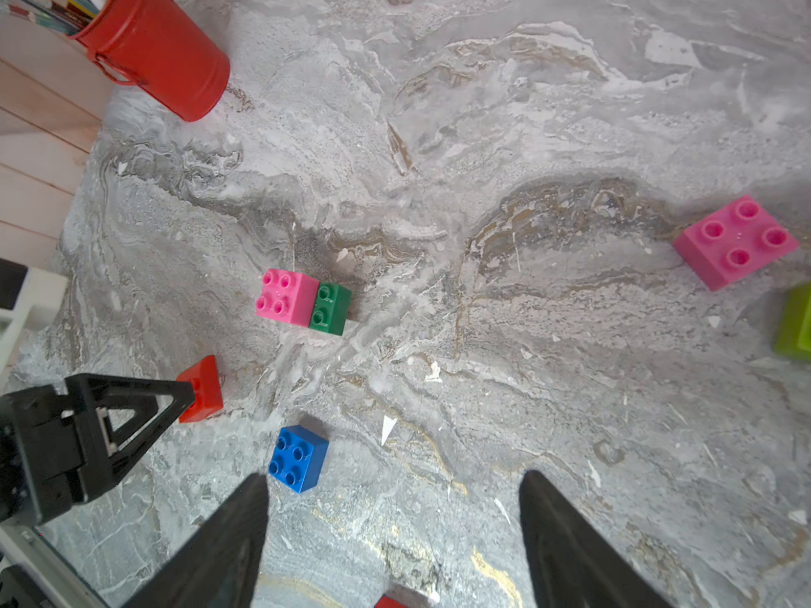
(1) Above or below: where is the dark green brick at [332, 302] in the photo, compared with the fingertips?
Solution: The dark green brick at [332, 302] appears above the fingertips in the photo.
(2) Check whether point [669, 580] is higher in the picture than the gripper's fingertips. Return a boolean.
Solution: False.
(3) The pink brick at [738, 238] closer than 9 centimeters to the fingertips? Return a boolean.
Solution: False
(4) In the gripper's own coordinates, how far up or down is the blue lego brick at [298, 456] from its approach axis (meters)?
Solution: Shift 0.115 meters down.
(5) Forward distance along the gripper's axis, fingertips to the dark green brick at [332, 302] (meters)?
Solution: The dark green brick at [332, 302]: 0.149 meters.
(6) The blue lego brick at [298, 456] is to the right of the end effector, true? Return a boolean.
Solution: False
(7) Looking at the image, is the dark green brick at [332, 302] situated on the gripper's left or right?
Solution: Left for the dark green brick at [332, 302].
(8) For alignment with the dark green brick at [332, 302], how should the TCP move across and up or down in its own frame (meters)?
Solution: You'd move 0.047 meters left and 0.022 meters down.
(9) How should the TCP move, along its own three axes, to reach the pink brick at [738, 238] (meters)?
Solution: Move the gripper 0.170 meters right, 0.036 meters up and 0.105 meters forward.
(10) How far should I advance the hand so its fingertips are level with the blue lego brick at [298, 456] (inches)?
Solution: Around 4.2 inches forward.
